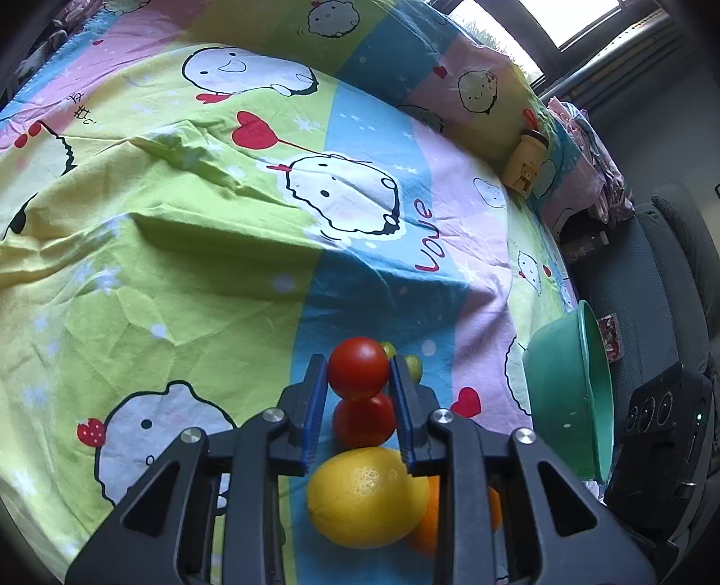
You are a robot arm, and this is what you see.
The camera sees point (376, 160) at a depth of 24.0 centimeters.
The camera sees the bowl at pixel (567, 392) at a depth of 16.1 centimeters.
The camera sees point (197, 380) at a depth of 10.3 centimeters.
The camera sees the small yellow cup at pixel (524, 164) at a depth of 40.6 centimeters.
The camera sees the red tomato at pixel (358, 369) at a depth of 10.8 centimeters.
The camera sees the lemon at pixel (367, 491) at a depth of 8.6 centimeters.
